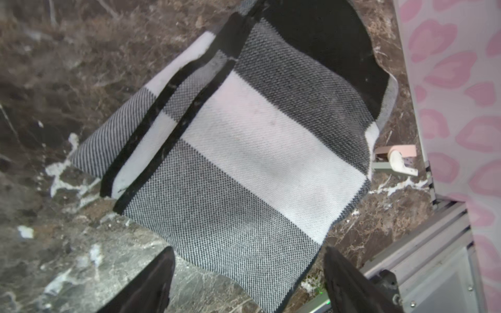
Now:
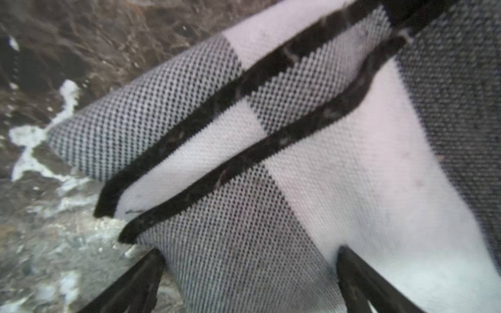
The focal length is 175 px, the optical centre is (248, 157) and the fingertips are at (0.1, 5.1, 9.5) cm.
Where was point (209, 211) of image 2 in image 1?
[163, 173]
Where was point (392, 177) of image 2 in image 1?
[248, 123]
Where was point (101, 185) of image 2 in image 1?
[101, 180]
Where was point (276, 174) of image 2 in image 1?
[189, 141]
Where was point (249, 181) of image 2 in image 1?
[178, 150]
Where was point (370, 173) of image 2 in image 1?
[230, 124]
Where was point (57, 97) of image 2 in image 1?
[67, 144]
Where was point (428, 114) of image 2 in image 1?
[263, 89]
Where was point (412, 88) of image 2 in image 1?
[249, 80]
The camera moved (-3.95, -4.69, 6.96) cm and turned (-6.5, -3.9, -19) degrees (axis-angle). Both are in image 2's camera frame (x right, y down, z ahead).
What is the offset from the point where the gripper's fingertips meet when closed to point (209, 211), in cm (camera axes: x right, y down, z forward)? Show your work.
In image 1: (163, 173)
Lens distortion: small
With the camera's turn undone = (163, 173) rotated by (6.5, 3.9, 19) degrees = (179, 127)
Shift in y = 127 − 211 = -84 px
Pixels from centre = 127 − 157 = -30 px
Depth = (focal length × move down − pixels from centre × move ahead) ÷ shift = (175 × (-4.69) − (-30) × 6.96) ÷ (-84) = (-820.75 − (-208.8)) ÷ (-84) = -611.95 ÷ (-84) = 7.3 cm
Right of the camera ≈ -1.6 cm
Down from the camera ≈ 2.1 cm
From the fingertips = (right, down, depth) − fingertips = (-1.6, 2.1, 7.3) − (0.1, 5.1, 9.5) = (-1.7, -3.0, -2.2) cm
Would the fingertips close on that exact spot? no
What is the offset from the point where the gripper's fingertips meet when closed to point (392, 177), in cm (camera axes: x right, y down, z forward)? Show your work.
In image 1: (248, 123)
Lens distortion: small
With the camera's turn undone = (248, 123) rotated by (6.5, 3.9, 19) degrees = (275, 106)
Shift in x = 275 − 392 = -117 px
Pixels from centre = 275 − 248 = 27 px
Depth = (focal length × move right − pixels from centre × move ahead) ÷ shift = (175 × (-3.95) − 27 × 6.96) ÷ (-117) = (-691.25 − 187.92) ÷ (-117) = -879.17 ÷ (-117) = 7.5 cm
Right of the camera = (x − centre x) × depth ÷ focal length = (392 − 248) × 7.5 ÷ 175 = 6.2 cm
Down from the camera = (y − centre y) × depth ÷ focal length = (177 − 157) × 7.5 ÷ 175 = 0.9 cm
From the fingertips = (right, down, depth) − fingertips = (6.2, 0.9, 7.5) − (0.1, 5.1, 9.5) = (6.1, -4.2, -2.0) cm
Would the fingertips close on that exact spot? no
